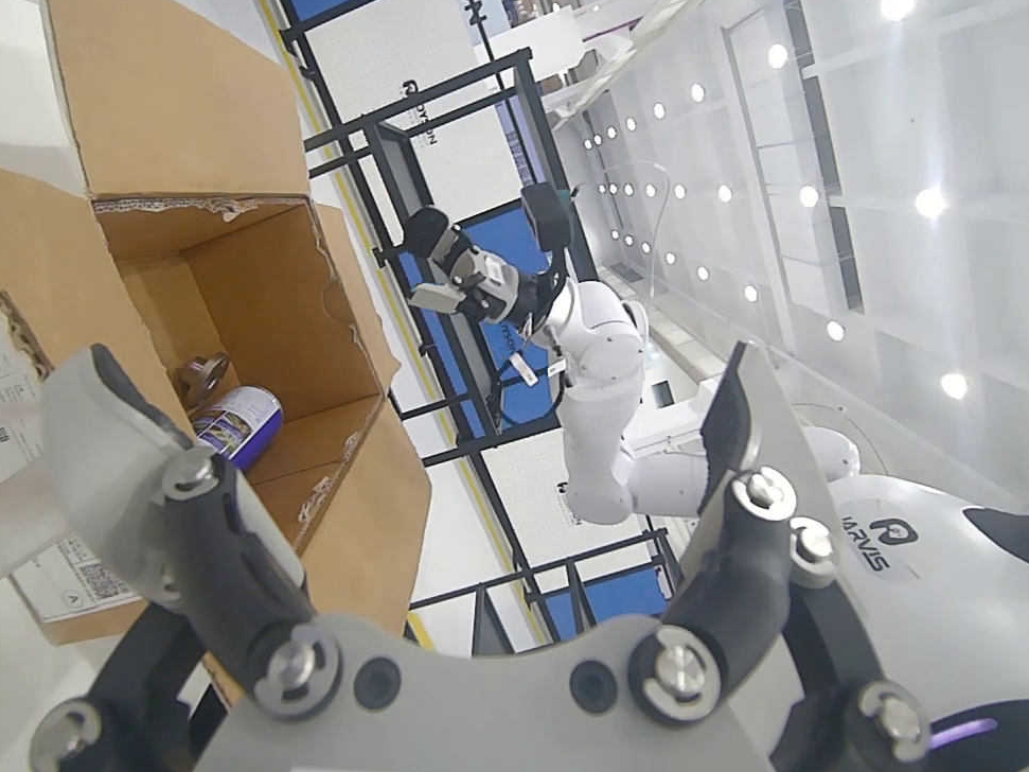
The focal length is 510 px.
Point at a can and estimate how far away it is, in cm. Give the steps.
Position in the image: (237, 423)
Opposite edges: (214, 401), (269, 441)
Apparent size = √((269 − 214)² + (441 − 401)²) = 68 px
True size ≈ 6.1 cm
Distance = focal length × true size / apparent size = 510 × 6.1 / 68 = 45.8 cm
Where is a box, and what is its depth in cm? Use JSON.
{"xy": [162, 292], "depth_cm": 48.6}
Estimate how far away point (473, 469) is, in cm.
374.6
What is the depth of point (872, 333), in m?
4.820
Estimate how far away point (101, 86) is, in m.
0.240
